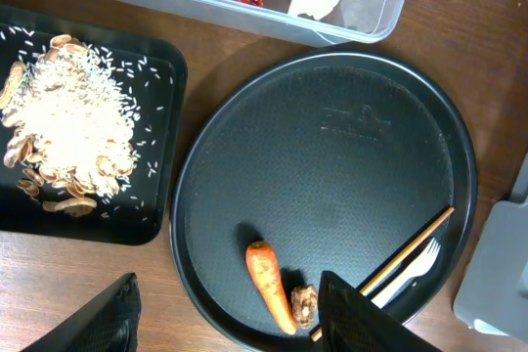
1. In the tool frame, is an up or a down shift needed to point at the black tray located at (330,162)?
down
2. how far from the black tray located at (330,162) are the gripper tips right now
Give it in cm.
28.6
